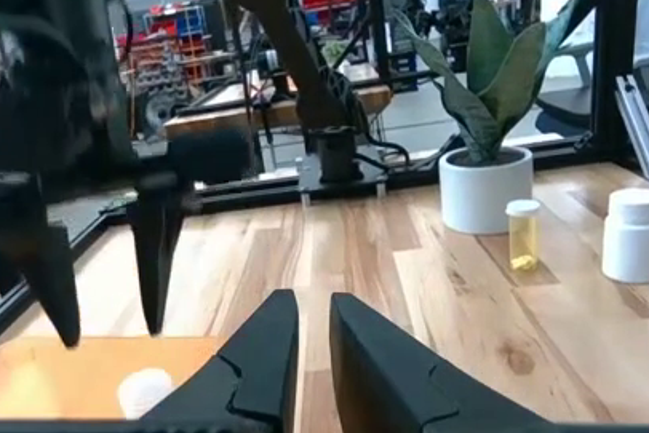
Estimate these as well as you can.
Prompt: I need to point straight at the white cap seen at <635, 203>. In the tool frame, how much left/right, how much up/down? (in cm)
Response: 27.6 centimeters right, then 6.3 centimeters down

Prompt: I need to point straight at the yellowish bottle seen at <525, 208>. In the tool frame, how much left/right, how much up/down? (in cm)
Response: 21.2 centimeters right, then 8.1 centimeters down

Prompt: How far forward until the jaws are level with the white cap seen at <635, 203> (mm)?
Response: 291 millimeters

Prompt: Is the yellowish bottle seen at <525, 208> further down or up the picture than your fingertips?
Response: up

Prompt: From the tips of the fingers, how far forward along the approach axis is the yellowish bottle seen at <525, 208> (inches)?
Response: 13.2 inches

